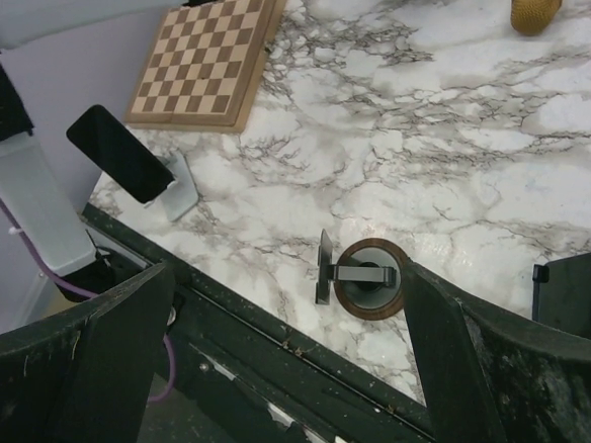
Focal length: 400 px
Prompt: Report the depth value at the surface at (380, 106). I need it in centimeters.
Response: 51.4

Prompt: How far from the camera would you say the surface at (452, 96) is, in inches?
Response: 18.4

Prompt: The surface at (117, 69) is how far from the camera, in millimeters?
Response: 777

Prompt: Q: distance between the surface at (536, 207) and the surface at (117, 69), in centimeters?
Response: 76.0

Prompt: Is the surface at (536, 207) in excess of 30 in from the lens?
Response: Nope.

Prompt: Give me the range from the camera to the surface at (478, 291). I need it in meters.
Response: 0.398

